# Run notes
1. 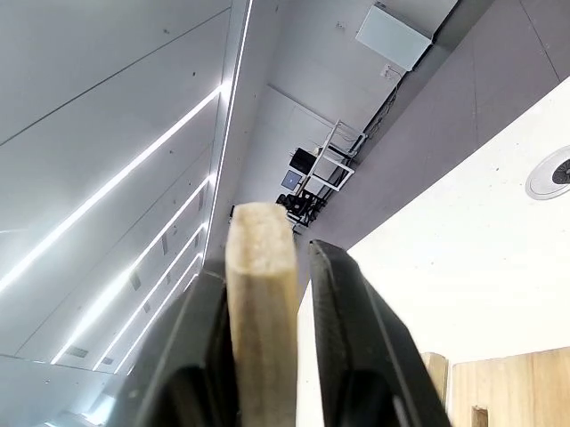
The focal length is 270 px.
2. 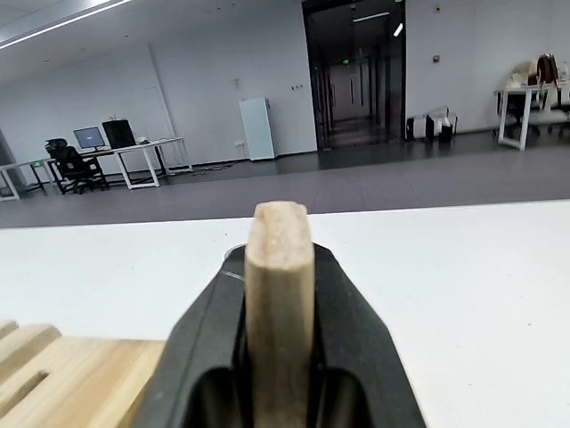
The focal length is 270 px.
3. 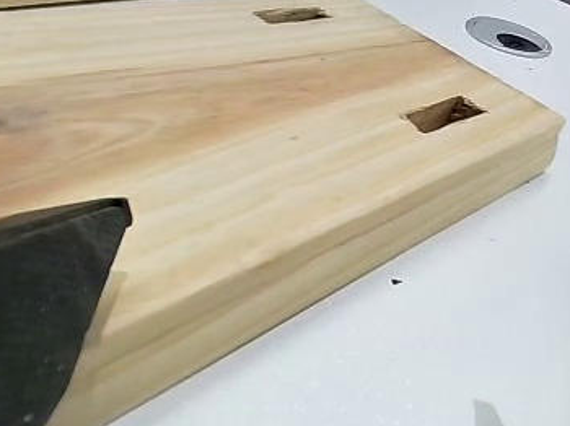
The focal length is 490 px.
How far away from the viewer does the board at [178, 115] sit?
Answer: 14.9 centimeters or so.
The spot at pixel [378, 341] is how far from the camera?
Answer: Approximately 12.4 centimeters.
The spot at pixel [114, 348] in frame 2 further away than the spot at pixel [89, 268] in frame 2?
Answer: No.
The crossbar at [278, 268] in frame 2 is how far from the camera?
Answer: Its depth is about 5.7 centimeters.
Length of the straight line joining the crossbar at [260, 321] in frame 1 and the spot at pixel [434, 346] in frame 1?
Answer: Somewhere around 28.1 centimeters.
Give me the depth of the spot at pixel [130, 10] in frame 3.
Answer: Its depth is about 19.6 centimeters.
